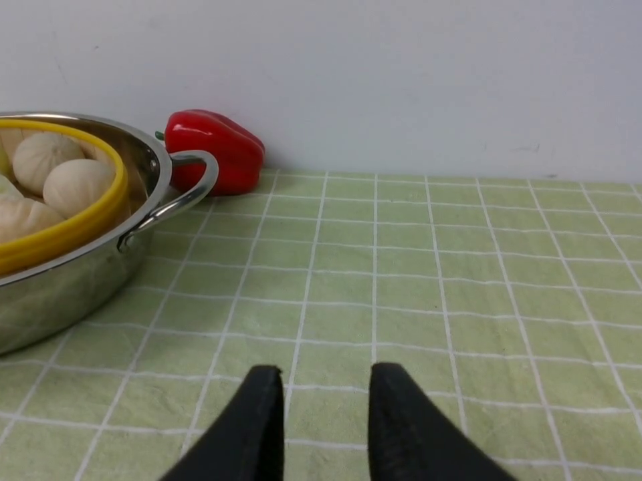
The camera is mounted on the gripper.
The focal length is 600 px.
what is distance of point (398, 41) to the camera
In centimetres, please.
about 46.7 centimetres
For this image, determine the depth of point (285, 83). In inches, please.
about 19.5 inches
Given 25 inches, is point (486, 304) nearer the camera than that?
yes
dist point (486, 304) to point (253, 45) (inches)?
about 10.7 inches
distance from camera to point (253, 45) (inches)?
about 18.9 inches
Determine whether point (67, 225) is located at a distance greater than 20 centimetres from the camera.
yes
